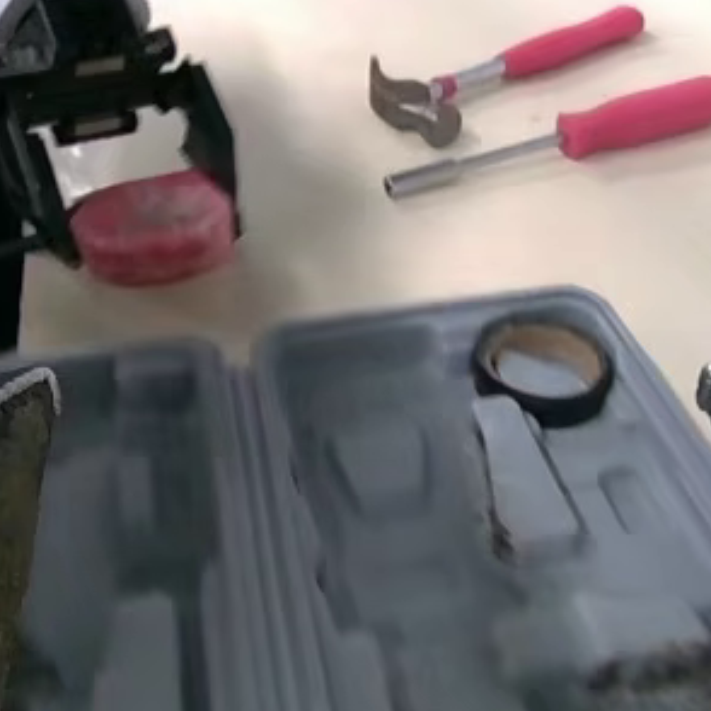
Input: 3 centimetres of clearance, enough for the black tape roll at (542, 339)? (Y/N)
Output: N
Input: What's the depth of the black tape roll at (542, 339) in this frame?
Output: approx. 0.307 metres
